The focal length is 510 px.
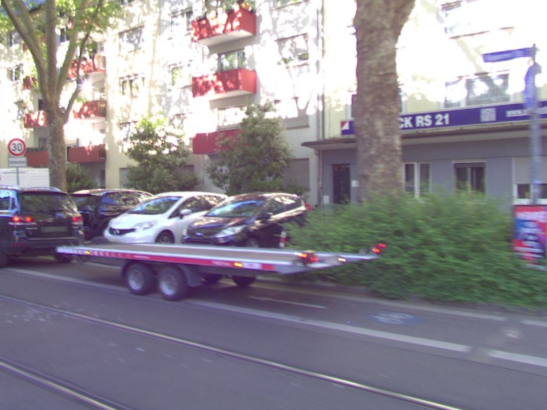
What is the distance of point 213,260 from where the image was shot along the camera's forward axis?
714 centimetres

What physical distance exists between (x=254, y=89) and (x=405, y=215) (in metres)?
16.9

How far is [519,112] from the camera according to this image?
17587 mm

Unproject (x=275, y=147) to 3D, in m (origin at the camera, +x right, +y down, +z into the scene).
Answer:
(0.01, -2.30, 21.12)

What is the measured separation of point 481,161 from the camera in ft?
64.3

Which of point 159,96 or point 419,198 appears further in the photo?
point 159,96

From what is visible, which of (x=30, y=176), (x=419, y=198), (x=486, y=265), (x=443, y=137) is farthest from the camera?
(x=30, y=176)

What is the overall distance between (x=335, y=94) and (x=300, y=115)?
6.23ft

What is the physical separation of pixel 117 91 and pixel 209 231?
75.0 feet

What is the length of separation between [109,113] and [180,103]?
6.11 m

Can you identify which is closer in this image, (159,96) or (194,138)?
(194,138)

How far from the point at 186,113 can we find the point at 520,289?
2239cm

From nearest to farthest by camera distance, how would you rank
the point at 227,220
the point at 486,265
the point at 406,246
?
1. the point at 486,265
2. the point at 406,246
3. the point at 227,220

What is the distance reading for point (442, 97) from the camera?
67.3 feet

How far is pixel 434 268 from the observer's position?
7934mm

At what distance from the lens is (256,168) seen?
20910 mm

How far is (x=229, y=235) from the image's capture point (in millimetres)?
10321

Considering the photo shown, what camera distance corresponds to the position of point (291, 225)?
9.58 meters

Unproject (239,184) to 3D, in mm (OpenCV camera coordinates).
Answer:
(-1544, -891, 22399)

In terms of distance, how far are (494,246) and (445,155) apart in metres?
12.9

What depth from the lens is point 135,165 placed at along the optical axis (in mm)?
29562

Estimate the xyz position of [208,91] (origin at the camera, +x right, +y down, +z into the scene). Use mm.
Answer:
(-3244, -5468, 24939)

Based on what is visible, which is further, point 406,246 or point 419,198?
point 419,198
